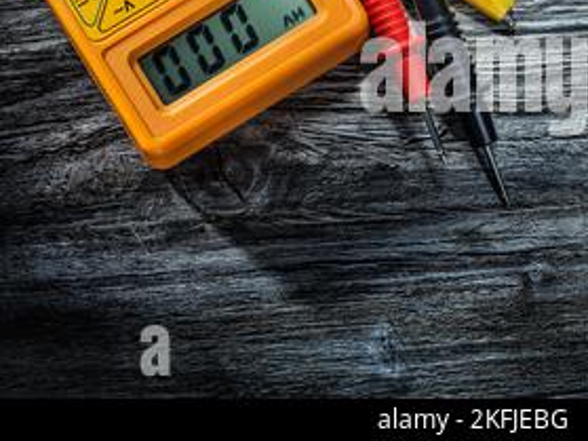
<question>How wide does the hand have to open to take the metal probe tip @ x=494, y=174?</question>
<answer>Approximately 0.3 cm.</answer>
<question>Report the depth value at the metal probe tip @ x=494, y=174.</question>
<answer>Looks like 50.5 cm.</answer>
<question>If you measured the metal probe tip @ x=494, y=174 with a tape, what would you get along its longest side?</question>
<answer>About 1.8 cm, I think.</answer>
